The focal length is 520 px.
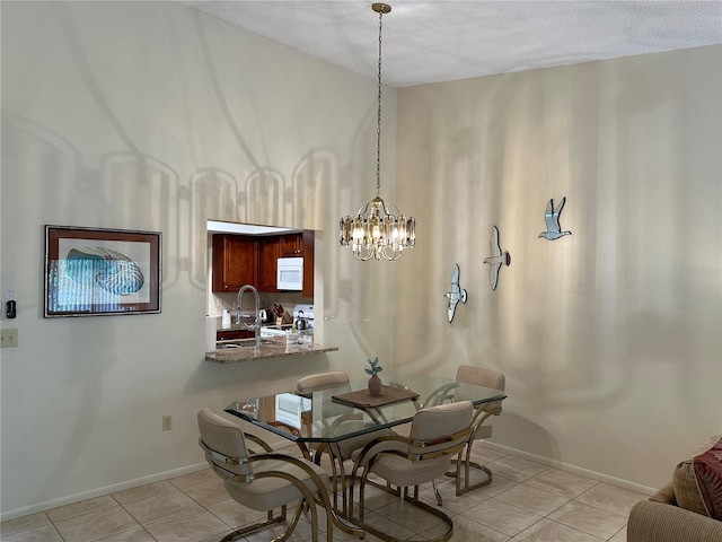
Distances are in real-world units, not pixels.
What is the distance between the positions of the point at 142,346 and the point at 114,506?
1033mm

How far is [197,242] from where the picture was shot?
3.96 metres

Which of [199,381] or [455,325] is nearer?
[199,381]

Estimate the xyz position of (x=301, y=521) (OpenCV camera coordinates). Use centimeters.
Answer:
(-37, 155, 326)

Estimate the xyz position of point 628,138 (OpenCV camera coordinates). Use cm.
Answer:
(201, -99, 393)

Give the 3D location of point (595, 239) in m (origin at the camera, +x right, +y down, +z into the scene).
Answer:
(1.82, -0.24, 4.08)

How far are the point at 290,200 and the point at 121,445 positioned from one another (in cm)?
229

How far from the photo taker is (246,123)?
423 centimetres

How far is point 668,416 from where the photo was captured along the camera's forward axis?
12.2 ft

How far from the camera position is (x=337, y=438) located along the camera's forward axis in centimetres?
260

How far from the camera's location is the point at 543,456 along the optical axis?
4344 millimetres

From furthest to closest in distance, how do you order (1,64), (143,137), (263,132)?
1. (263,132)
2. (143,137)
3. (1,64)

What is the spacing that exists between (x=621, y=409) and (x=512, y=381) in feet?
2.90

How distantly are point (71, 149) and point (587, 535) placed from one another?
13.1 ft

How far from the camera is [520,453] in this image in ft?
14.7

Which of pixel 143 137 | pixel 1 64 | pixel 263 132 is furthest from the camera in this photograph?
pixel 263 132

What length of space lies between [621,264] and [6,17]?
4.39m

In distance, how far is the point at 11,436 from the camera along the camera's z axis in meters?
3.15

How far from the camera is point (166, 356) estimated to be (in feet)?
12.5

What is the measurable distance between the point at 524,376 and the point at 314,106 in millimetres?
3000

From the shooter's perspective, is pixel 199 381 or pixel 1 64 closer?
pixel 1 64

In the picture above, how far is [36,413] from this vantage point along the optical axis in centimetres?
323
